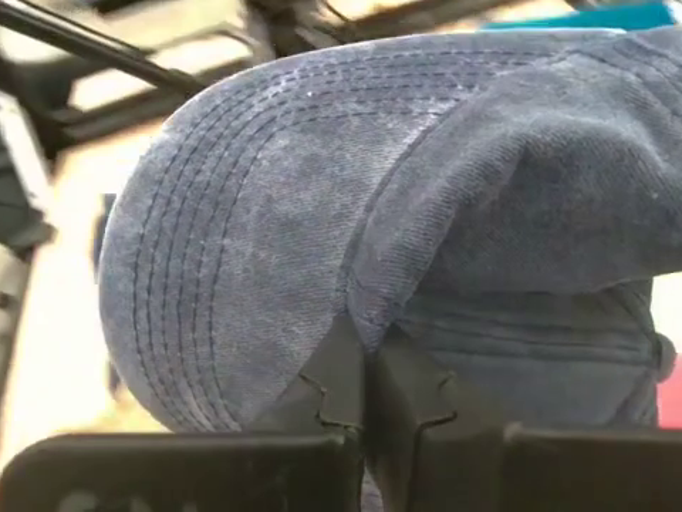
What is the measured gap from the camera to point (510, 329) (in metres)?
0.116

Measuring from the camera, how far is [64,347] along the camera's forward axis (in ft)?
1.479

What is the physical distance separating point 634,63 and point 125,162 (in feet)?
2.047

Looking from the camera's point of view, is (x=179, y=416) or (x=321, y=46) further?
(x=321, y=46)

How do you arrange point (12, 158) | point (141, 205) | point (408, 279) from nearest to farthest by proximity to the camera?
point (408, 279) < point (141, 205) < point (12, 158)

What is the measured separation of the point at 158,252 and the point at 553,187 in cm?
9.3

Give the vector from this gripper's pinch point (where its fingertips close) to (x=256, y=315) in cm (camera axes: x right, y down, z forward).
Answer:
(-2.5, -0.5, 0.2)

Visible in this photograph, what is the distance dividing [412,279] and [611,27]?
0.528m

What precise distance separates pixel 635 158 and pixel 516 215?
0.084ft

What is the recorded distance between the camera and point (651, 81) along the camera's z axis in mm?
106

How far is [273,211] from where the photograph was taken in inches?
4.36

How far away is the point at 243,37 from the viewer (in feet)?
2.322

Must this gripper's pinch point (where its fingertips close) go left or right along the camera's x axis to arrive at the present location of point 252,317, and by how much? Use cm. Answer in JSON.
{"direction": "left", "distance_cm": 2.6}

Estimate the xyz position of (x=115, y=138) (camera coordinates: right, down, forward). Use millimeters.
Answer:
(-327, -170, 650)

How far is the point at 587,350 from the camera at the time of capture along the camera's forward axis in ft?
0.404

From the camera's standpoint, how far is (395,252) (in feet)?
0.310

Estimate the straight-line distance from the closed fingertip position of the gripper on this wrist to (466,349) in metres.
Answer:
0.026

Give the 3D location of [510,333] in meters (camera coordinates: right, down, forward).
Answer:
(0.042, 0.019, 0.116)

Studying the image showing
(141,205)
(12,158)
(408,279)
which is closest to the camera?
(408,279)

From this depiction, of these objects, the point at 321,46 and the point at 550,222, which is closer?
the point at 550,222

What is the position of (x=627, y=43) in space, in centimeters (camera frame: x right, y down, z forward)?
(6.8, -5.0, 11.2)

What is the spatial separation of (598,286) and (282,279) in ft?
0.255

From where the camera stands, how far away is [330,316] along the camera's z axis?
0.106m

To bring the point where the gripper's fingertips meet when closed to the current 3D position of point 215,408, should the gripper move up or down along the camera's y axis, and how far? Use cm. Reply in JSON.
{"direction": "down", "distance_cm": 2.1}

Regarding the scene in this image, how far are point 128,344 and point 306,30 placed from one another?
1.970ft

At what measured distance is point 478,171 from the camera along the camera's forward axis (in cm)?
9.5

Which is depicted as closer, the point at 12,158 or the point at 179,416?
the point at 179,416
